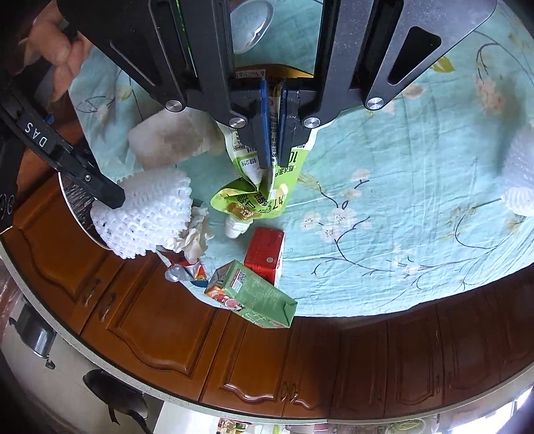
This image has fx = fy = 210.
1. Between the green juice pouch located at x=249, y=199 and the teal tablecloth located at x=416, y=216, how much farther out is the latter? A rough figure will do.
25 millimeters
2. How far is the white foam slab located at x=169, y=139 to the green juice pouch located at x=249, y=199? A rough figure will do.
83 millimeters
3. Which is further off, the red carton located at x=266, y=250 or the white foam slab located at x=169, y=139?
the red carton
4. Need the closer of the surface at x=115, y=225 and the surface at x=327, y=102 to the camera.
the surface at x=327, y=102
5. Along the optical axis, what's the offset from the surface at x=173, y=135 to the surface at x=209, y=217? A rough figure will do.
86 millimeters
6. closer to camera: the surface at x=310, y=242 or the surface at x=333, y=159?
the surface at x=333, y=159
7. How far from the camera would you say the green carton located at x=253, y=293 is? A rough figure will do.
181 millimeters
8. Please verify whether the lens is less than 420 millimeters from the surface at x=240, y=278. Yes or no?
yes
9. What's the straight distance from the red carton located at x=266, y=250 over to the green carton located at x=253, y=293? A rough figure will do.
43 millimeters
